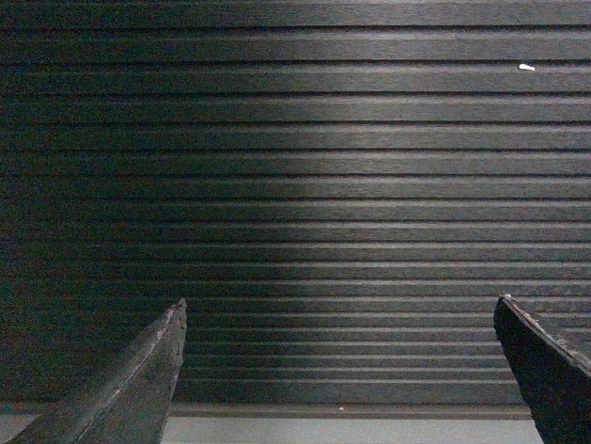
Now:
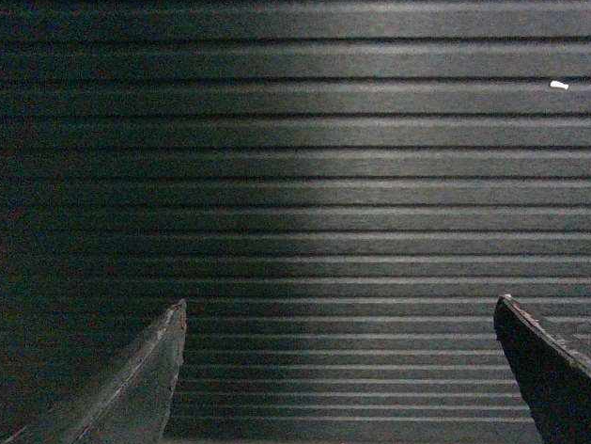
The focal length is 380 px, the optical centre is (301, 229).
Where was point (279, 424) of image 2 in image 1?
[282, 398]
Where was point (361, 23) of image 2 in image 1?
[357, 17]
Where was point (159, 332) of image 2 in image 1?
on the gripper
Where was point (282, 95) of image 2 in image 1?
[287, 82]
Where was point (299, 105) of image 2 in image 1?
[302, 91]
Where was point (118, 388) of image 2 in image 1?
on the gripper
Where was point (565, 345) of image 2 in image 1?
on the gripper
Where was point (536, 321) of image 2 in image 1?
on the gripper
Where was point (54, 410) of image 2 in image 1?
on the gripper
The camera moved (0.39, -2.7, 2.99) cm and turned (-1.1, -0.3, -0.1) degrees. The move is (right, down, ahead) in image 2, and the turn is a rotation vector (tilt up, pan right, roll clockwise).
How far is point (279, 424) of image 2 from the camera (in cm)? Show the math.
Match in image 1: (282, 398)
Lens distortion: small
Corrected for the turn = (282, 398) rotated by (1.1, 0.3, 0.1) degrees = (284, 389)
Disparity in y = 389 - 424 = -35 px
Pixels from centre = 389 - 229 = 160 px
Depth = (focal length · move down - pixels from centre · move ahead) / disparity = (380 · (-2.7) - 160 · 2.99) / (-35) = (-1026 - 478.4) / (-35) = -1504.4 / (-35) = 43.0 cm
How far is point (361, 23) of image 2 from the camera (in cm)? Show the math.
Match in image 1: (357, 17)
Lens distortion: small
Corrected for the turn = (357, 17) rotated by (1.1, 0.3, 0.1) degrees = (360, 7)
Disparity in y = 7 - 23 = -16 px
Pixels from centre = 7 - 229 = -222 px
Depth = (focal length · move down - pixels from centre · move ahead) / disparity = (380 · (-2.7) - (-222) · 2.99) / (-16) = (-1026 - (-663.78)) / (-16) = -362.22 / (-16) = 22.6 cm
